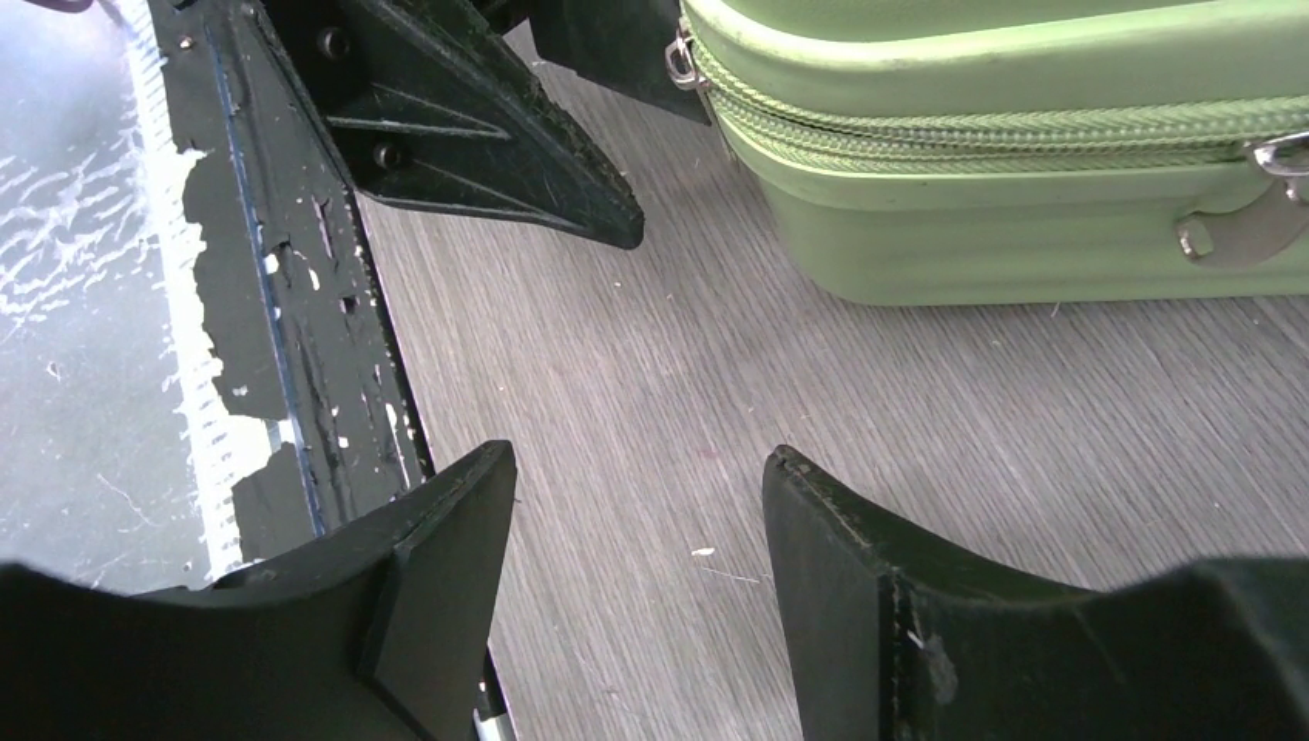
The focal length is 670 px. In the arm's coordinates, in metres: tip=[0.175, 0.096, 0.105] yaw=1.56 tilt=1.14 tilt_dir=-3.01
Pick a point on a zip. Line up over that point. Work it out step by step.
Zip: pixel (1180, 135)
Spot straight below the gripper: (724, 492)
Gap right in the picture ≈ 0.096 m
Gap up in the picture ≈ 0.037 m
Picture right, in the arm's axes = (cos(yaw), sin(yaw)) = (cos(1.56), sin(1.56)) = (0.011, 1.000)
Picture up, in the arm's axes = (-sin(yaw), cos(yaw)) = (-1.000, 0.011)
Move = gap right × picture right + gap up × picture up = 0.096 × (0.011, 1.000) + 0.037 × (-1.000, 0.011) = (-0.036, 0.096) m
Target = tip + move = (0.175, 0.096) + (-0.036, 0.096) = (0.139, 0.192) m
Length of the move = √((-0.036)² + 0.096²) = 0.103 m
Lined up before moving (within 0.02 m)? 0.103 ≥ 0.02, so no
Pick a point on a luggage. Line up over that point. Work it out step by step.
Luggage: pixel (1016, 150)
Spot straight below the gripper: (724, 492)
Gap right in the picture ≈ 0.077 m
Gap up in the picture ≈ 0.043 m
Picture right, in the arm's axes = (cos(yaw), sin(yaw)) = (cos(1.56), sin(1.56)) = (0.011, 1.000)
Picture up, in the arm's axes = (-sin(yaw), cos(yaw)) = (-1.000, 0.011)
Move = gap right × picture right + gap up × picture up = 0.077 × (0.011, 1.000) + 0.043 × (-1.000, 0.011) = (-0.042, 0.077) m
Target = tip + move = (0.175, 0.096) + (-0.042, 0.077) = (0.133, 0.173) m
Length of the move = √((-0.042)² + 0.077²) = 0.088 m
Lined up before moving (within 0.02 m)? 0.088 ≥ 0.02, so no
